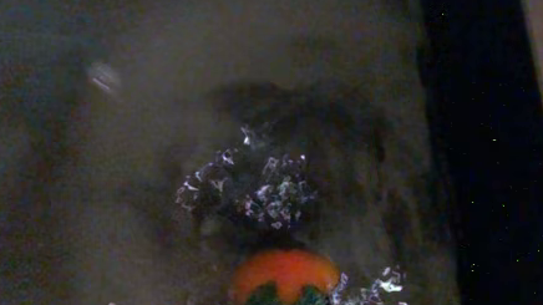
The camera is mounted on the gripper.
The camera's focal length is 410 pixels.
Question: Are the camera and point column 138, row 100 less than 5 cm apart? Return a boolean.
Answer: False

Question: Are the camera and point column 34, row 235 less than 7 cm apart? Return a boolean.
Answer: False

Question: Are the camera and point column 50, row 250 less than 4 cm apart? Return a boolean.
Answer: False

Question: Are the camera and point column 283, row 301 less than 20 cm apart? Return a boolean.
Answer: True

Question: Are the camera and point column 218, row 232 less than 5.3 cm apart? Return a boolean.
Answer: False

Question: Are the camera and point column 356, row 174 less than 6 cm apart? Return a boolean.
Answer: False

